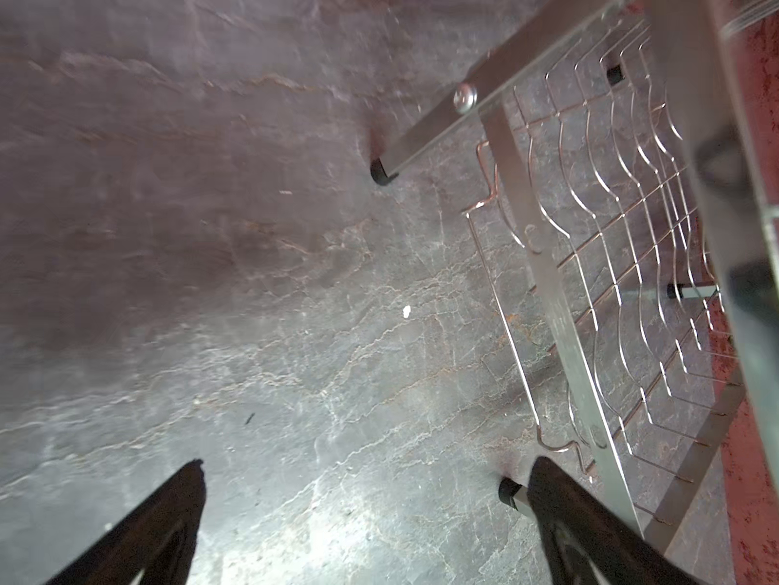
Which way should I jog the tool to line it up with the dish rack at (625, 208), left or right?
right
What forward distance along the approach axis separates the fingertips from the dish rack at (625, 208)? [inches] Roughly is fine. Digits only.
11
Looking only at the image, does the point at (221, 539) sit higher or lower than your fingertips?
lower
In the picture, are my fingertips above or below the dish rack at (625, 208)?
below
